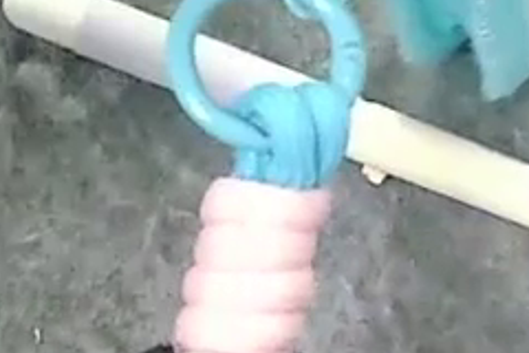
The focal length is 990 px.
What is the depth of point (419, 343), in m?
0.20
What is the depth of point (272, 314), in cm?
13.0
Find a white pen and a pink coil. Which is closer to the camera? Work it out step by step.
White pen: pixel (106, 31), depth ≈ 18.9 cm
Pink coil: pixel (247, 285), depth ≈ 12.9 cm
Compare the depths: 12.9 < 18.9
Answer: pink coil
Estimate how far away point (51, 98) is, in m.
0.20
